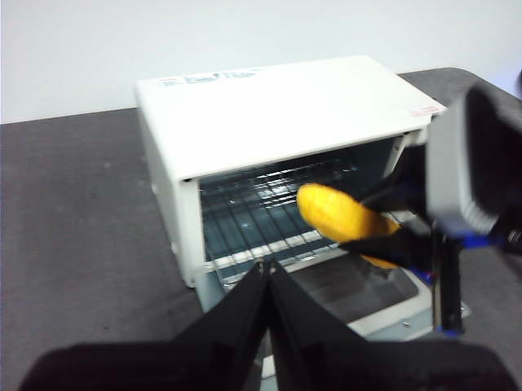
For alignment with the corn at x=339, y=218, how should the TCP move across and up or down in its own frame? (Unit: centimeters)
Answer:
right 6cm and down 6cm
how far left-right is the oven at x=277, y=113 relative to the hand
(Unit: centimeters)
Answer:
right 1cm
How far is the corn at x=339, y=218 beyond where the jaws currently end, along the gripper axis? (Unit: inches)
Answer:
approximately 7in
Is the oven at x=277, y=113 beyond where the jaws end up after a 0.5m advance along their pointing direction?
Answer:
nope
